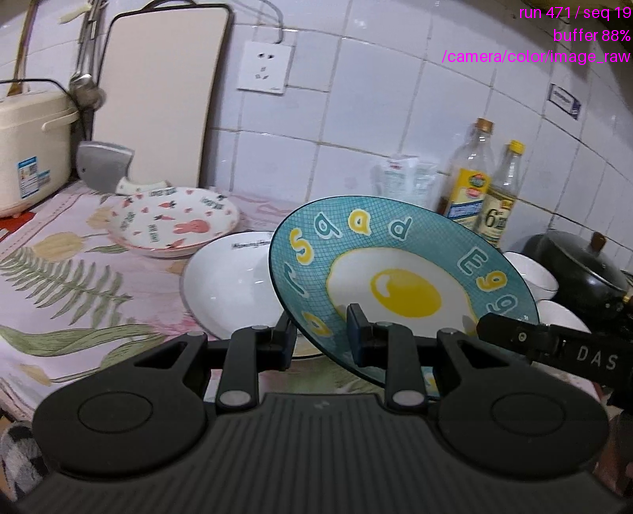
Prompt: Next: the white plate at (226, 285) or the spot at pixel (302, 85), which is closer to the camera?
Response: the white plate at (226, 285)

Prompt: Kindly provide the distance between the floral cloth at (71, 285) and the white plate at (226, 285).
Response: around 19.7 cm

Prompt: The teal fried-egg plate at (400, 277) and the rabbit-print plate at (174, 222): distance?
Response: around 34.8 cm

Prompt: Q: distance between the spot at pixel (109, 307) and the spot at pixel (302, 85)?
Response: around 45.0 cm

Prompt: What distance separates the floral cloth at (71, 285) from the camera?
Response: around 25.5 cm

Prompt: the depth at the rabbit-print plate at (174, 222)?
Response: around 41.4 cm

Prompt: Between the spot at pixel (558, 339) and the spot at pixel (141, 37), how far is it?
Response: around 68.1 cm

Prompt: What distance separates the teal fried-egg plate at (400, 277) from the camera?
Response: around 21.8 cm

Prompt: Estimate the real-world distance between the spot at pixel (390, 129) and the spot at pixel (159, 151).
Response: around 42.4 cm

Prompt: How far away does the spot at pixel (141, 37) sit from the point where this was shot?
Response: around 37.6 cm

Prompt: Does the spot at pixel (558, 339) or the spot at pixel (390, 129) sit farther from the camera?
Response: the spot at pixel (390, 129)

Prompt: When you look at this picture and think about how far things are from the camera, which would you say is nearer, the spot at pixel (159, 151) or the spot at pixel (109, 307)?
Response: the spot at pixel (109, 307)

